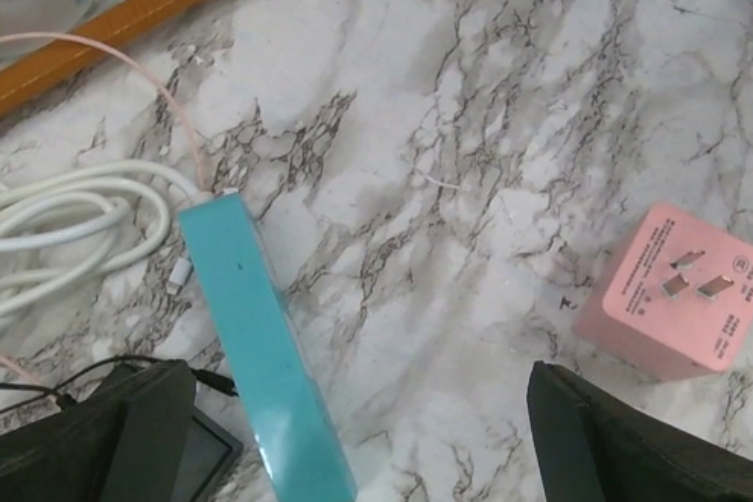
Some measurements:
Should someone behind the camera, looking the same way, grab the pink plug with their right or left hand if they want to reach across their body?
left
Should the operator aim the camera further left or right to push the pink plug out of the frame sooner?
left
